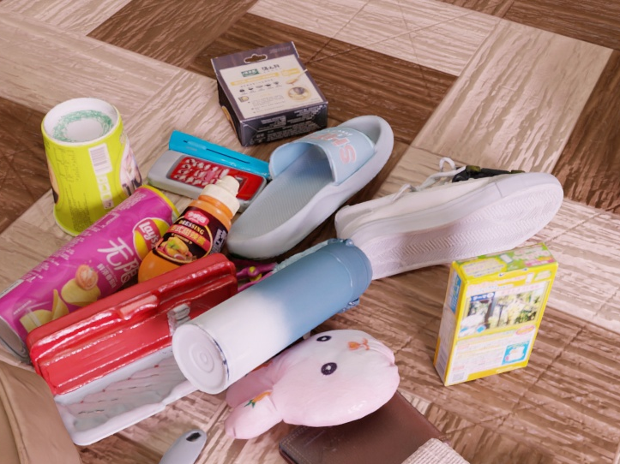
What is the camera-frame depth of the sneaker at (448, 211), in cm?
83.8
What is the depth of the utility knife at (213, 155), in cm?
93.5
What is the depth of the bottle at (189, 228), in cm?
79.7
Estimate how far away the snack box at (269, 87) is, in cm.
98.7
